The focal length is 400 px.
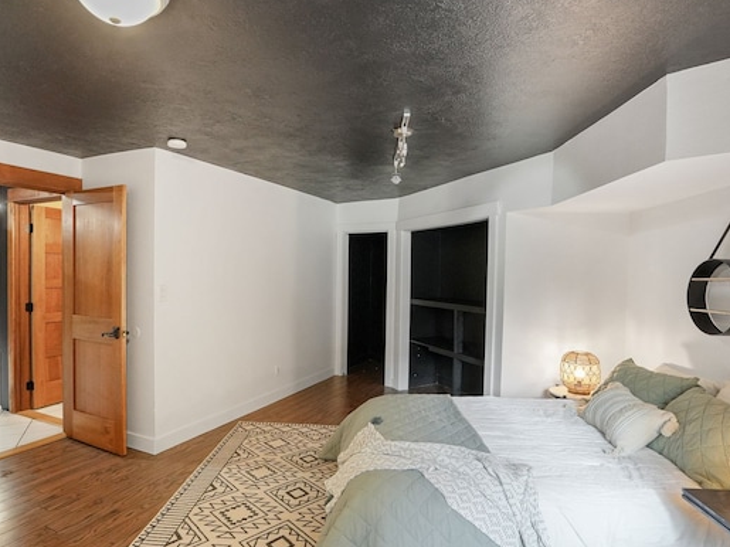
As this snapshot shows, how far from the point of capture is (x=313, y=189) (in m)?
4.65

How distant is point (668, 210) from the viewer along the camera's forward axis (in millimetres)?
3046

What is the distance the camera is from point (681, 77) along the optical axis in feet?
6.28

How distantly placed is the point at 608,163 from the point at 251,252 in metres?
3.17

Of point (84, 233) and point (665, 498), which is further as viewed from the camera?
point (84, 233)

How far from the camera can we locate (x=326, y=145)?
9.85ft

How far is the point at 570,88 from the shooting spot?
2095 millimetres

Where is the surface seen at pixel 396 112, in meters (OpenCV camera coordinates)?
(0.18, -0.94, 2.36)

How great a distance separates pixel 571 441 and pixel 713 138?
65.3 inches

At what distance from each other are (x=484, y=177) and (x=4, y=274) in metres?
4.85

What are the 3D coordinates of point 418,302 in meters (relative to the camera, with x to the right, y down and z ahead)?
(0.65, 0.36, 4.92)

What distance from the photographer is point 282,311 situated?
4582 millimetres

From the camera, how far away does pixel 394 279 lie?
201 inches

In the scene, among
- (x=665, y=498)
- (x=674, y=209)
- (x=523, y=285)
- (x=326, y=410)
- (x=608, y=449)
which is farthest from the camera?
(x=326, y=410)

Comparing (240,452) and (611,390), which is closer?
(611,390)

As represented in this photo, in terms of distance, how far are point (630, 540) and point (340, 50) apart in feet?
7.83

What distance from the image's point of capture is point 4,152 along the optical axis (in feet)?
9.58

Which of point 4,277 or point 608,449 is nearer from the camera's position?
point 608,449

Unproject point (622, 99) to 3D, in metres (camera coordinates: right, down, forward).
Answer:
(1.37, -0.92, 2.20)

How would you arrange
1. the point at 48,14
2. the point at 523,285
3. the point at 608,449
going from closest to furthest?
the point at 48,14 → the point at 608,449 → the point at 523,285

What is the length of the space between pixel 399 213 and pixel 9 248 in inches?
166

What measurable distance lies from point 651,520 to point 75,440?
13.3ft

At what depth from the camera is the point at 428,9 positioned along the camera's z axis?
1440mm
